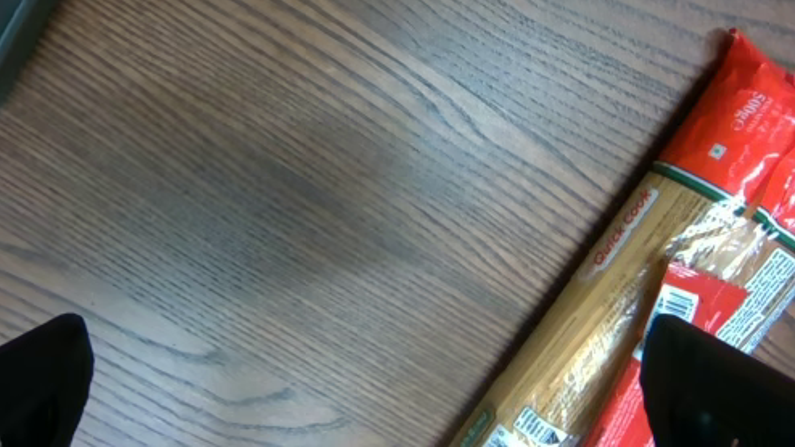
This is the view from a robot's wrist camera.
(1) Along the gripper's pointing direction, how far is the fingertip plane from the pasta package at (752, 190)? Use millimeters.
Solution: I'd say 112 millimeters.
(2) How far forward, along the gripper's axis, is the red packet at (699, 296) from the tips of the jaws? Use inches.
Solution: Roughly 3.6 inches ahead of the tips.
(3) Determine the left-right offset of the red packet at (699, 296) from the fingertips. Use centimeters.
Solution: Estimate: 13.6 centimeters to the right.
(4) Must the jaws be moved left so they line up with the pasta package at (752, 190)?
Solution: No.
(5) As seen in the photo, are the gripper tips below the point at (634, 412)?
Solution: No.
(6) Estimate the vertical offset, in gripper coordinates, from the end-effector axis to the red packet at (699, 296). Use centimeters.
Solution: The TCP, moving up or down in the end effector's frame to center on the red packet at (699, 296), needs to go 6.8 centimeters down.
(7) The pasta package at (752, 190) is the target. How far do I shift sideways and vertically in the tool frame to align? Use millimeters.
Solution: It's 159 millimeters to the right and 31 millimeters down.
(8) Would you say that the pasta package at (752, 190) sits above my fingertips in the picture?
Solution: Yes.
